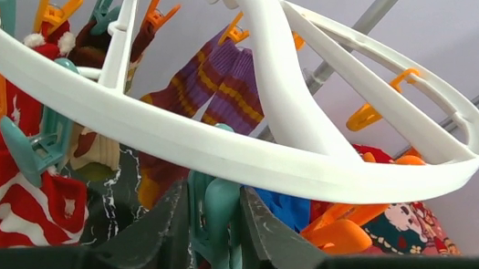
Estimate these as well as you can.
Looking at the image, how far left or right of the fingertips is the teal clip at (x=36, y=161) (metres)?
Left 0.096 m
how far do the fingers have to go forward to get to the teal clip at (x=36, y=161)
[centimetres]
3.1 cm
